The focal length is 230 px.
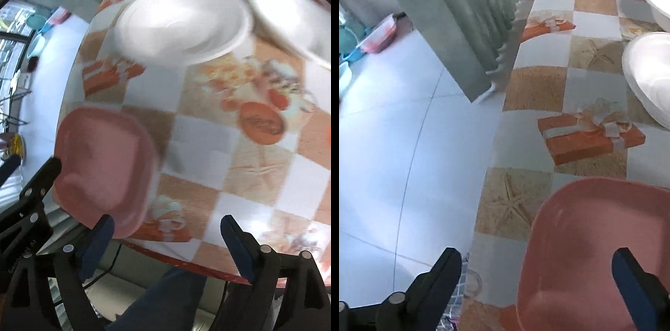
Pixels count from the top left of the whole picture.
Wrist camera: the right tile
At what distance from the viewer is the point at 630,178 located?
0.187m

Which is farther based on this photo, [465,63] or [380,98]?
[380,98]

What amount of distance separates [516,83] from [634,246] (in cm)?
21.4

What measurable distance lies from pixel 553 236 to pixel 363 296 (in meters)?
1.282

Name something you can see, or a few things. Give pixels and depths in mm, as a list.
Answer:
- table [590,48]: 250 mm
- pink plate [584,259]: 170 mm

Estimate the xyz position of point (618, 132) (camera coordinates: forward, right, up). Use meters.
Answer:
(0.205, 0.112, 0.036)

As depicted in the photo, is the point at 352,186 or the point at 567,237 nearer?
the point at 567,237

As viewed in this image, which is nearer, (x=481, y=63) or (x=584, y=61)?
(x=584, y=61)

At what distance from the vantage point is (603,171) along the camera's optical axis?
0.197 meters

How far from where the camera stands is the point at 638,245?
0.160 metres

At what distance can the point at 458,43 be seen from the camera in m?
0.733

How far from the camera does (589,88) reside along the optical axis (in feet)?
0.754

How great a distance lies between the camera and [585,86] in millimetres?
232

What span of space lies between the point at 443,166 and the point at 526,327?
0.912 metres

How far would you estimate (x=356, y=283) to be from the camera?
96.0 cm

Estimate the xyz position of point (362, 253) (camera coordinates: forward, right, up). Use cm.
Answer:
(100.1, -80.1, -44.4)

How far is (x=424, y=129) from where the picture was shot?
111.5cm

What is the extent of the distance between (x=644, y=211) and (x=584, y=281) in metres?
0.080
